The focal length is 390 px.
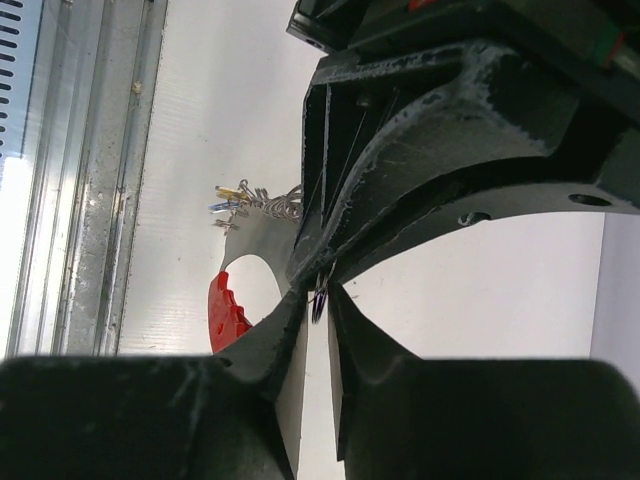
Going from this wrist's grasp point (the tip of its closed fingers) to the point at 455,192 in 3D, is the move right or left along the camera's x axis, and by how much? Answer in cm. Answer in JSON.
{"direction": "right", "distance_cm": 3.7}

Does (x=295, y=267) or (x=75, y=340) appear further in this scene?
(x=75, y=340)

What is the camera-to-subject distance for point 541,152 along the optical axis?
2.63 inches

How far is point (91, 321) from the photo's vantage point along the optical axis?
33.3cm

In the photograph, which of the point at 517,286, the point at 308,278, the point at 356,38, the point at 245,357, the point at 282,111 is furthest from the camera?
the point at 517,286

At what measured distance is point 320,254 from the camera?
13.2 cm

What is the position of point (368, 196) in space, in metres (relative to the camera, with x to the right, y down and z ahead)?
(0.013, -0.013, 0.108)

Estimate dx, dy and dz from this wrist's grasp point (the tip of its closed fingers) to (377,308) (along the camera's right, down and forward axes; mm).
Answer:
(67, 60, 308)

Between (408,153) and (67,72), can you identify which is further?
(67,72)

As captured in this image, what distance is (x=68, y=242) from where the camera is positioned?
32.4 centimetres

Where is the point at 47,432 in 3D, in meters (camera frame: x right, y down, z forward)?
(-0.021, 0.015, 0.030)

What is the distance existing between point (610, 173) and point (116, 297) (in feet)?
1.19

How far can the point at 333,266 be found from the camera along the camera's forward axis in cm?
14.3

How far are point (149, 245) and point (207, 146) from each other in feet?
0.35

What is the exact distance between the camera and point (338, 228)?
0.392ft

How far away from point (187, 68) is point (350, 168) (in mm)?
311

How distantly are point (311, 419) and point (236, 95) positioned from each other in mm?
348

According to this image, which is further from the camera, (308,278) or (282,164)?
(282,164)

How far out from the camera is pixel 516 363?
34 mm

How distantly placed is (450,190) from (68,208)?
1.083 ft

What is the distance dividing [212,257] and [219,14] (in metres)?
0.23

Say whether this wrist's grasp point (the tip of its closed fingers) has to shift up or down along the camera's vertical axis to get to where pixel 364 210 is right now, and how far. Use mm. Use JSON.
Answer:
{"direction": "up", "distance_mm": 27}

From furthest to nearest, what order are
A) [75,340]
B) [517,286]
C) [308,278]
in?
[517,286]
[75,340]
[308,278]

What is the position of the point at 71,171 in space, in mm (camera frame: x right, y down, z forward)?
(-210, -60, 324)

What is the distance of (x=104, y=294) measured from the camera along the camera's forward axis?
33.7 centimetres

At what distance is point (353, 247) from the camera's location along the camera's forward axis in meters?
0.14

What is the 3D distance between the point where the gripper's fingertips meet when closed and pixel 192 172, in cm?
25.9
